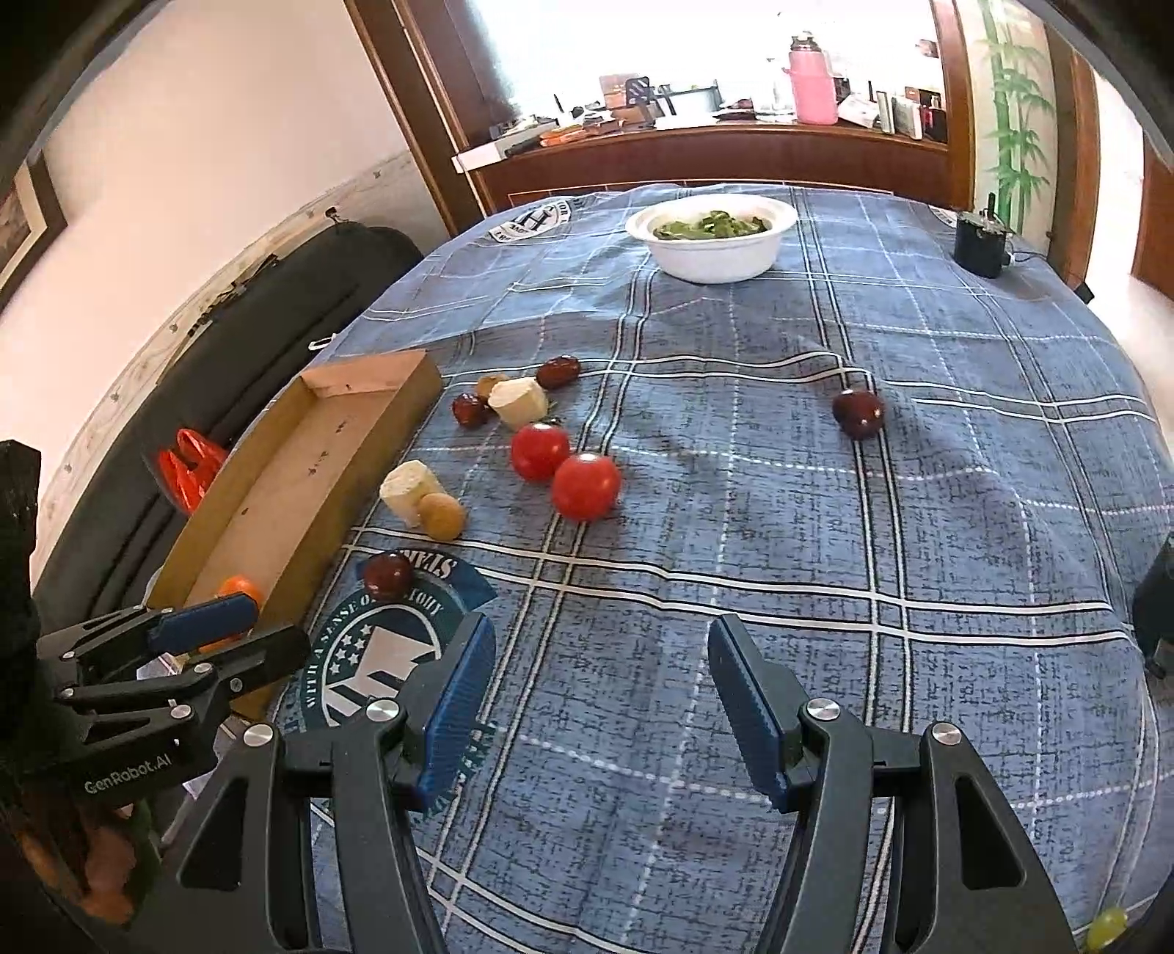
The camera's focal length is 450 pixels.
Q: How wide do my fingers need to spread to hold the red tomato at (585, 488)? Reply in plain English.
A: About 3.2 centimetres across.
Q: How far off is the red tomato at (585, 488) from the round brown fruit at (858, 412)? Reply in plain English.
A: That's roughly 14.7 centimetres.
